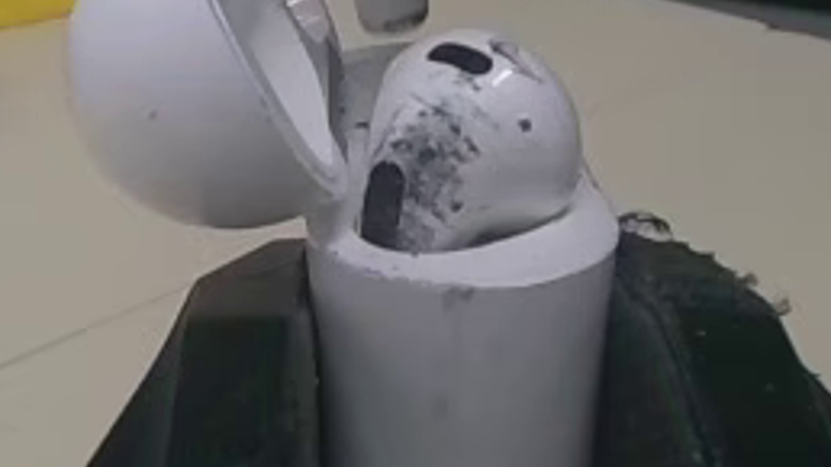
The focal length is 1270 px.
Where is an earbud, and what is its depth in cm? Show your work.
Location: (468, 127)
Opposite edges: (368, 141), (578, 141)
Span in the image = 578 − 368 = 210 px
Real span ≈ 1.3 cm
Depth = focal length × real span / span in the image = 1270 × 1.3 / 210 = 7.9 cm
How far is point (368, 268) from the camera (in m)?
0.073
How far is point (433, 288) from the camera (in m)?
0.072
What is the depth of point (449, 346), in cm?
7.4
